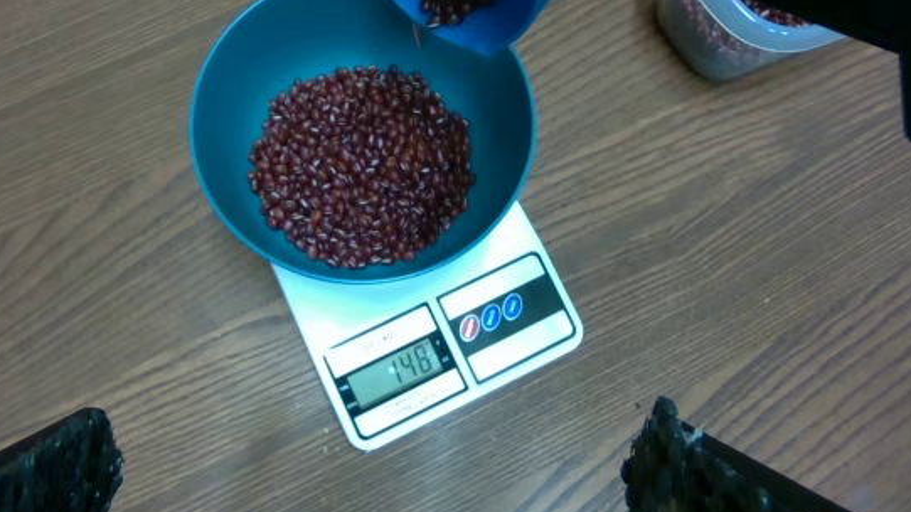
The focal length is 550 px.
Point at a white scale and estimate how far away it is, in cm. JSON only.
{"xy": [421, 341], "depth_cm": 32.0}
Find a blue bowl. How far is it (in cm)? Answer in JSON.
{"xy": [327, 24], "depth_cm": 31.1}
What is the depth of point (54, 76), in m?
0.388
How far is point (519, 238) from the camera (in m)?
0.334
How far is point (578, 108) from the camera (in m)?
0.383
